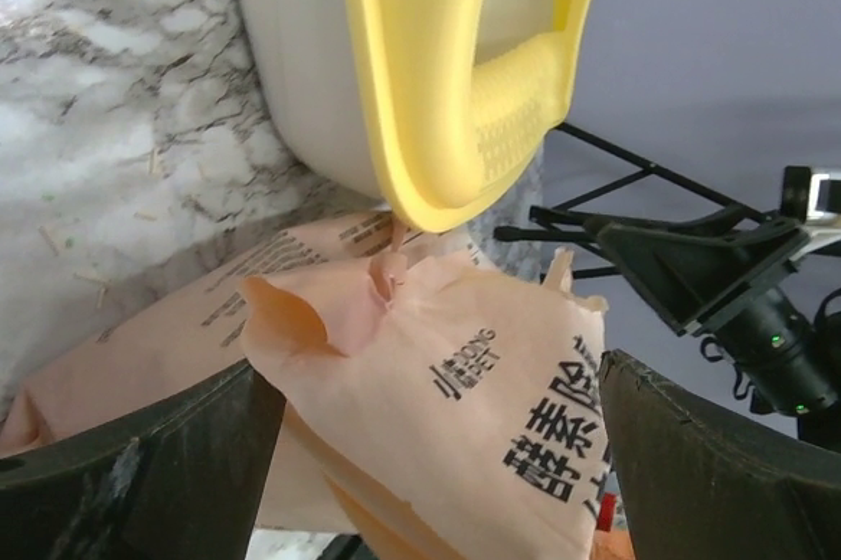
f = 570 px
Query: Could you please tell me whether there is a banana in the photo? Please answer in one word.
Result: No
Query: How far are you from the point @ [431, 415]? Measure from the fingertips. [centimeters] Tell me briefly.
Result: 1.7 cm from the fingertips.
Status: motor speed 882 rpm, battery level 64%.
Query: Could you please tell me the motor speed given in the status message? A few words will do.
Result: 882 rpm
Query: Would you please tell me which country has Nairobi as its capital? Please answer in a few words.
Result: Kenya
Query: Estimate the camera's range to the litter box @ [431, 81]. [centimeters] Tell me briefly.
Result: 21.9 cm, roughly.
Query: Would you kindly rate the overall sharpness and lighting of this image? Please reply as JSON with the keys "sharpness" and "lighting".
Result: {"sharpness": "slightly soft", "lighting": "adequate"}
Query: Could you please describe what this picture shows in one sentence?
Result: A dark gripper is at a pinkish-tan printed package on a marble-patterned surface, beside a pale container with a yellow rim, with a black robotic arm in the background.
